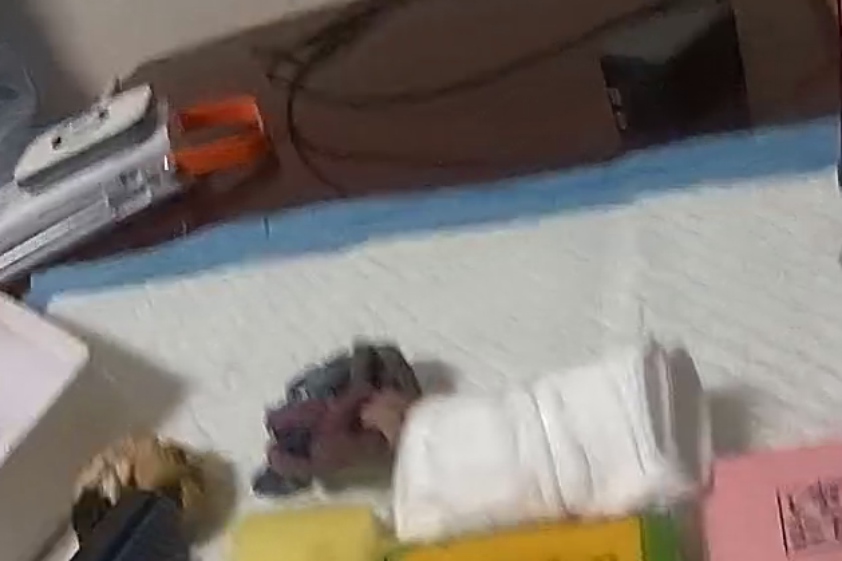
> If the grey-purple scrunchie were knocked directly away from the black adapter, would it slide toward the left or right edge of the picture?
left
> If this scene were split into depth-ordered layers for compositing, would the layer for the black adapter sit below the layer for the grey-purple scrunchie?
yes
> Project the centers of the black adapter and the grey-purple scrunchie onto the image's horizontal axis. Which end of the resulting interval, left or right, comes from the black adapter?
right
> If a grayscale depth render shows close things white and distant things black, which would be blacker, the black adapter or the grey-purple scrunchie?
the black adapter
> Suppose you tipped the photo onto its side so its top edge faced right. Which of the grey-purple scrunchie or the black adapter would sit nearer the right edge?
the black adapter
